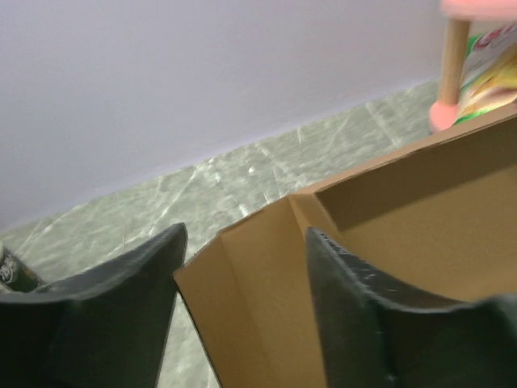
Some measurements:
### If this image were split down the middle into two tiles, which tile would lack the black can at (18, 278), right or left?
Right.

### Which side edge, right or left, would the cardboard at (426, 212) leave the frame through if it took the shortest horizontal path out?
Right.

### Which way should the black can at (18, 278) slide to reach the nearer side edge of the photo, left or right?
Left.

